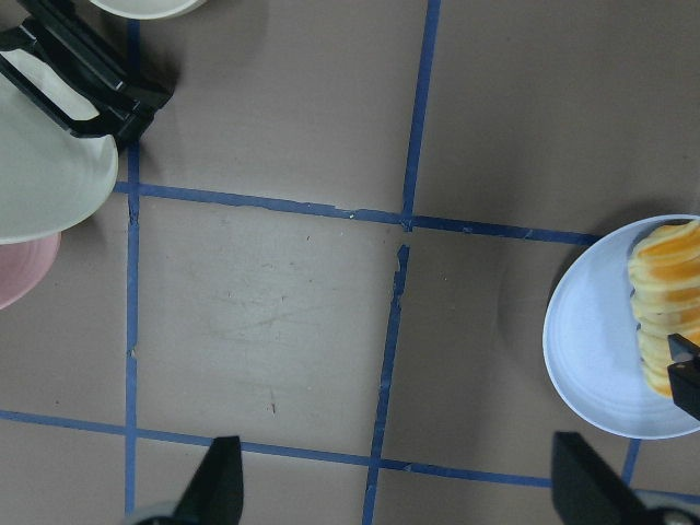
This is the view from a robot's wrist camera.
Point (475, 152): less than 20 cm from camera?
no
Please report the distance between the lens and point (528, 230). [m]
0.443 m
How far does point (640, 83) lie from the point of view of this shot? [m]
0.407 m
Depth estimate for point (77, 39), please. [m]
0.357 m
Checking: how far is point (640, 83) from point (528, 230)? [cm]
14.3 cm
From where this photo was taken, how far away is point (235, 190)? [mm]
442 mm
